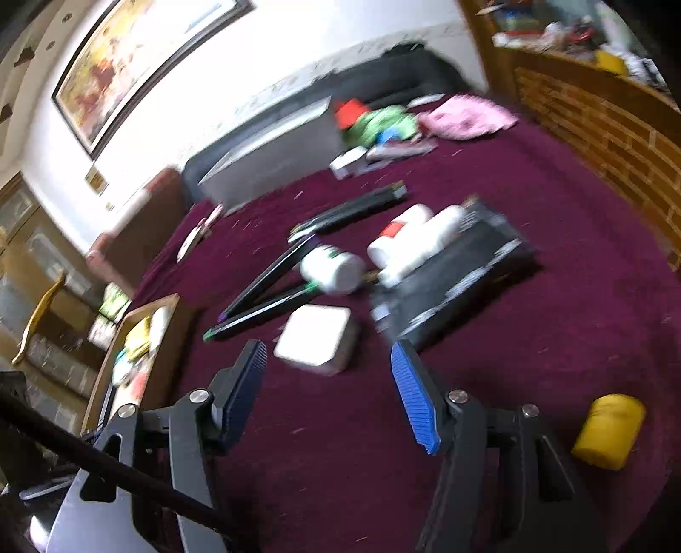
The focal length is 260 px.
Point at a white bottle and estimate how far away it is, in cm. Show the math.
Location: (334, 269)
Edge pixels: (324, 292), (340, 249)
Apparent size = √((340 - 324)² + (292 - 249)²) = 46 px
Real size ≈ 3.9 cm
Depth = focal length · real size / apparent size = 260 · 3.9 / 46 = 22.0 cm
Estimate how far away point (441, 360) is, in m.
0.159
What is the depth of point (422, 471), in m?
0.117
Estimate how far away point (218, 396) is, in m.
0.074
